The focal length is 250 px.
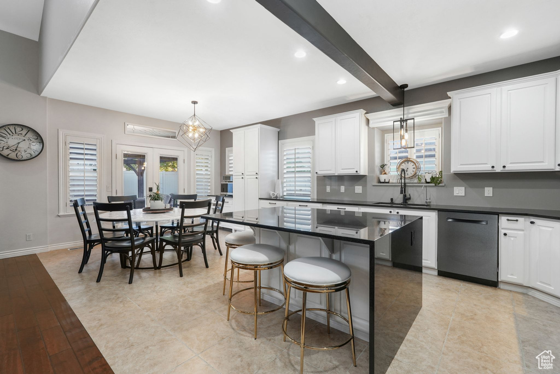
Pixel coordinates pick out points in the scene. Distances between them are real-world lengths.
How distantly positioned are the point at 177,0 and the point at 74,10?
150cm

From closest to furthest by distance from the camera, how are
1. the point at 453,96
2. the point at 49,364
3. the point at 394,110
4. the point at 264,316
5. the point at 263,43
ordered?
the point at 49,364
the point at 264,316
the point at 263,43
the point at 453,96
the point at 394,110

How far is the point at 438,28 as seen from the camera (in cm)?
246

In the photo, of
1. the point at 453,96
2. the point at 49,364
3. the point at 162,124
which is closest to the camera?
the point at 49,364

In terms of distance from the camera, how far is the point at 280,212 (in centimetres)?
248

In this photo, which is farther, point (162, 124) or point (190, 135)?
point (162, 124)

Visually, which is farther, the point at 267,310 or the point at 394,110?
the point at 394,110

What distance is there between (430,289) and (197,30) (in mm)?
3797

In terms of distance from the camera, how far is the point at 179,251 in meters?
3.31

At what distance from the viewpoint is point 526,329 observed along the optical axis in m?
2.11

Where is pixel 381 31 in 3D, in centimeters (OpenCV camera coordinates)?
(103, -156, 252)

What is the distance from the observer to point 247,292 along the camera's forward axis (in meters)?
2.80

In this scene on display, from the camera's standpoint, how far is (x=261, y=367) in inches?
65.3

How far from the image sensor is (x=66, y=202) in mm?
4594

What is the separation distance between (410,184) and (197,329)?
3.55 meters

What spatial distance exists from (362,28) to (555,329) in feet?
10.4

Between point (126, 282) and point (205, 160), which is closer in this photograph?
point (126, 282)

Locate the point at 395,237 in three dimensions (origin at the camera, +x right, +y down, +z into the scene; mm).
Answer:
(751, 328, 1637)

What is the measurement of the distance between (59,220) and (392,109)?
6.14m

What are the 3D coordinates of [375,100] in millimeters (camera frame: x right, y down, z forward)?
(1648, -1492, 4332)

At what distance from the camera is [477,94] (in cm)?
322

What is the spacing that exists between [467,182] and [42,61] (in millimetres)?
6829

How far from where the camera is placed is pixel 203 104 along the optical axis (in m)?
4.77
